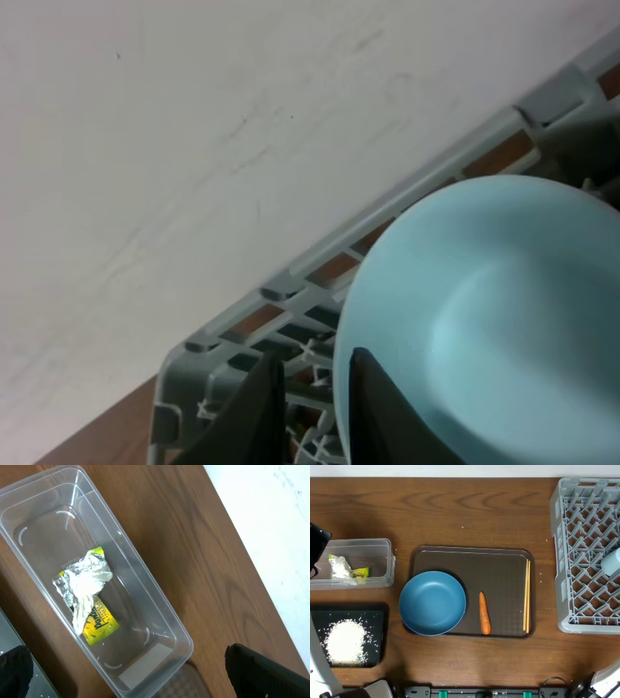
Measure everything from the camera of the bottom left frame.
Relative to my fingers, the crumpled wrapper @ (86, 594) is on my left.
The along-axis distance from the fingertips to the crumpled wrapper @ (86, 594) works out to 202 mm.
